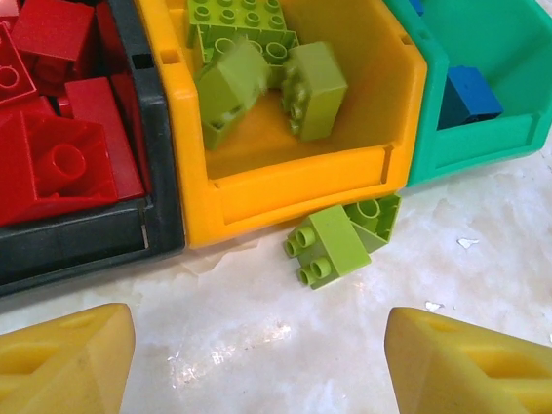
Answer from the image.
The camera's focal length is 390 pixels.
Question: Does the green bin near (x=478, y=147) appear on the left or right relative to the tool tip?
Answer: right

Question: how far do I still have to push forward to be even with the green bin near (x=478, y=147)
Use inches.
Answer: I'd say 5.5in.

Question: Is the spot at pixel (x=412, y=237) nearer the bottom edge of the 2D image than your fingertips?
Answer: No.

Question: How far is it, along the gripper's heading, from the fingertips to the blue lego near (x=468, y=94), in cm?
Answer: 18.1cm along the approach axis.

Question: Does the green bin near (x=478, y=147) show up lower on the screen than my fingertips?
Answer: No.

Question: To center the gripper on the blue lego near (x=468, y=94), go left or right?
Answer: My answer: right.

